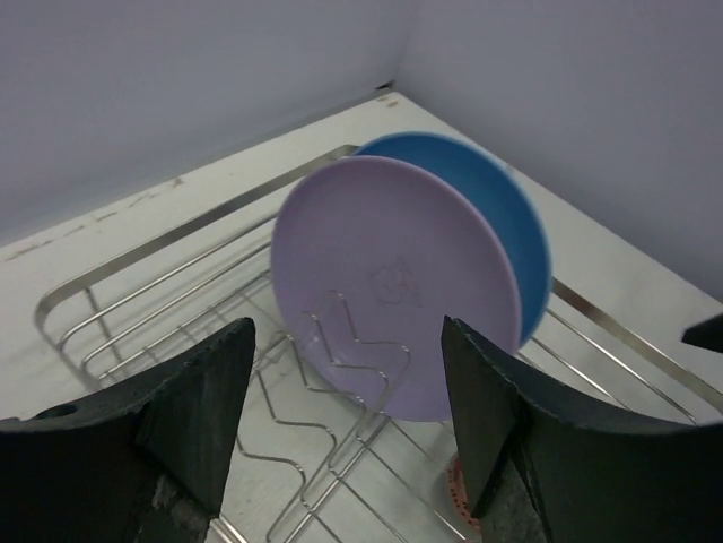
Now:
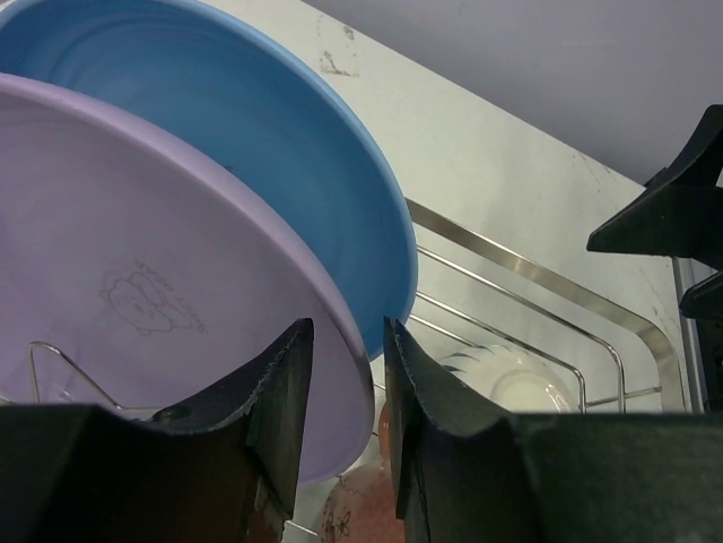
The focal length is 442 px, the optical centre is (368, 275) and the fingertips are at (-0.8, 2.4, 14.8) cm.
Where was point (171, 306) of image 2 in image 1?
[406, 286]
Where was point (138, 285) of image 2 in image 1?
[393, 272]
